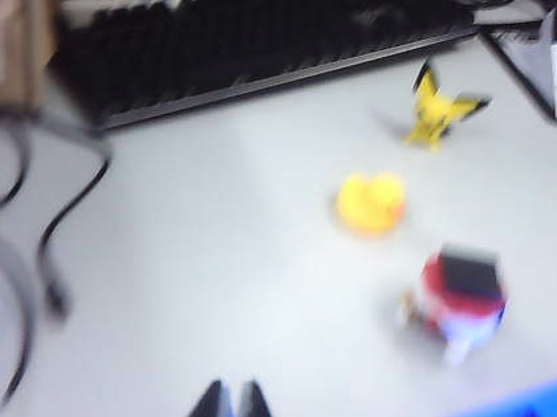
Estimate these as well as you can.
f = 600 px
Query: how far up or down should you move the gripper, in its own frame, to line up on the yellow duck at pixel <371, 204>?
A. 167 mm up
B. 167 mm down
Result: B. 167 mm down
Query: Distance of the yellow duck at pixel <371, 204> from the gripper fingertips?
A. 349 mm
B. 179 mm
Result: A. 349 mm
